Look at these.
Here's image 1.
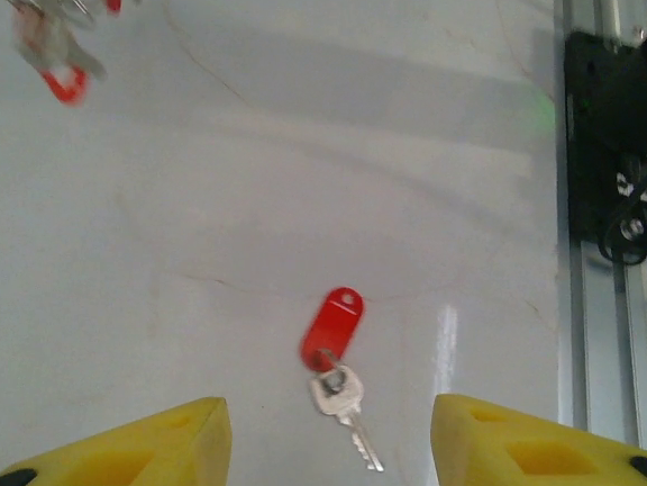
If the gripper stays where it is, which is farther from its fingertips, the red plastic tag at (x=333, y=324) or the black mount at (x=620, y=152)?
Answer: The black mount
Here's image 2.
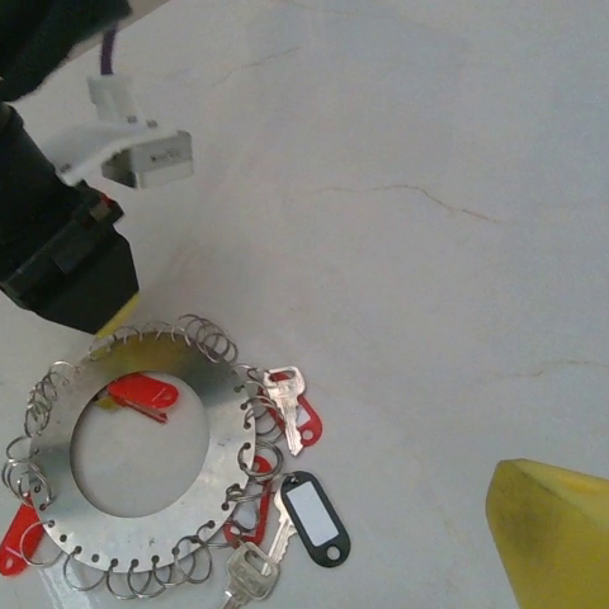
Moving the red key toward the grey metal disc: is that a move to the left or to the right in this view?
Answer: Right
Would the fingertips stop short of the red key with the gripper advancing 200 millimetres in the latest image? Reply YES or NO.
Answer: NO
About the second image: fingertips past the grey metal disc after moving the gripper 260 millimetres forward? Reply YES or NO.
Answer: YES
